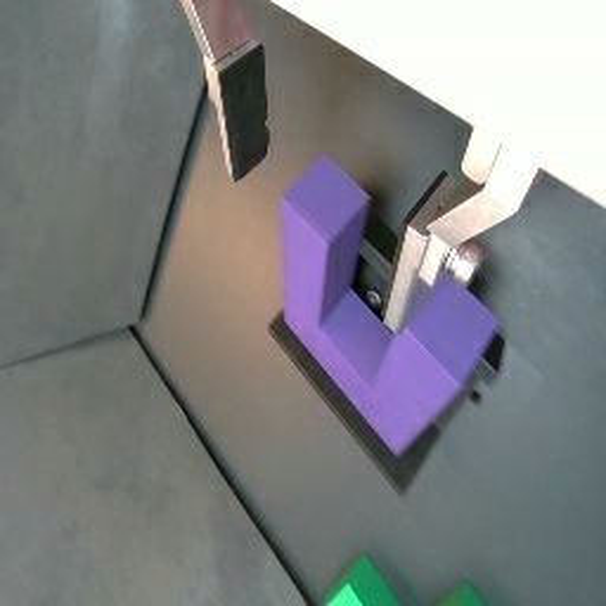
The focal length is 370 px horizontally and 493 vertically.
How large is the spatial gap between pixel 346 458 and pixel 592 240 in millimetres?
187

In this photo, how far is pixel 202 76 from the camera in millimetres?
299

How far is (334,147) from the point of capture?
10.08 inches

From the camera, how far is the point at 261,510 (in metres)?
0.341

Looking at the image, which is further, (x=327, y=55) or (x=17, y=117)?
(x=17, y=117)

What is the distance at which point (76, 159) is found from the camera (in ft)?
1.038

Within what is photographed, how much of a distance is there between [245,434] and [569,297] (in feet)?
0.849

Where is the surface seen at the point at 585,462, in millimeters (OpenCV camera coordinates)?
(159, 66, 201)

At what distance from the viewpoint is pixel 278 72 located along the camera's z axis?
272mm

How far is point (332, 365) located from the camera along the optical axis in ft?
0.766

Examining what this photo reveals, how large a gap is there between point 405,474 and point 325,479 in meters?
0.089

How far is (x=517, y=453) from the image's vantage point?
0.718 feet

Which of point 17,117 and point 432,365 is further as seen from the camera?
point 17,117

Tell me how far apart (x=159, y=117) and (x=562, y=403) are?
325mm

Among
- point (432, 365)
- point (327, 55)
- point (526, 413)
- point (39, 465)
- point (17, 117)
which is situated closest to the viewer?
point (432, 365)

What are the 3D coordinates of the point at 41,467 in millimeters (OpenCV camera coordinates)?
(-252, 123, 362)

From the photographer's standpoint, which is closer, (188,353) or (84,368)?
(188,353)

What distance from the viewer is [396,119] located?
0.231 meters

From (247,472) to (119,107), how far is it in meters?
0.264

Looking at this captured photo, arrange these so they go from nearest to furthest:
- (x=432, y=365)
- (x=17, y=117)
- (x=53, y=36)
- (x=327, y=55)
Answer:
(x=432, y=365)
(x=327, y=55)
(x=53, y=36)
(x=17, y=117)

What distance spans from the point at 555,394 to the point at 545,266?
0.178 feet

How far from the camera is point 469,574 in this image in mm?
244

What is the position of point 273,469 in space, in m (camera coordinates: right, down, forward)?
(-0.020, 0.111, 0.327)
